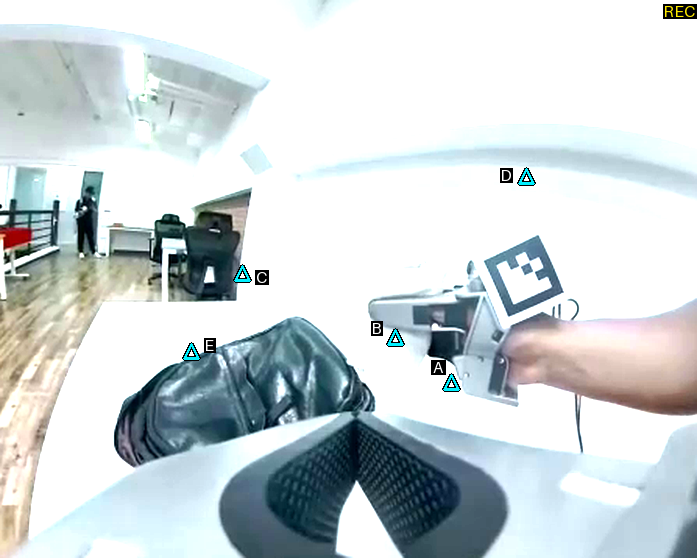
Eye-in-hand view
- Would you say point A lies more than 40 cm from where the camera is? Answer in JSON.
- {"value": true}
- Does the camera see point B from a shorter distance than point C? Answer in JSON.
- {"value": true}
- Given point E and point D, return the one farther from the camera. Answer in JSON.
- {"value": "point D"}
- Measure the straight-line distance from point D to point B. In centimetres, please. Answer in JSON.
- {"value_cm": 75.7}
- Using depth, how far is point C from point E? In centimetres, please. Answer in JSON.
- {"value_cm": 149.3}
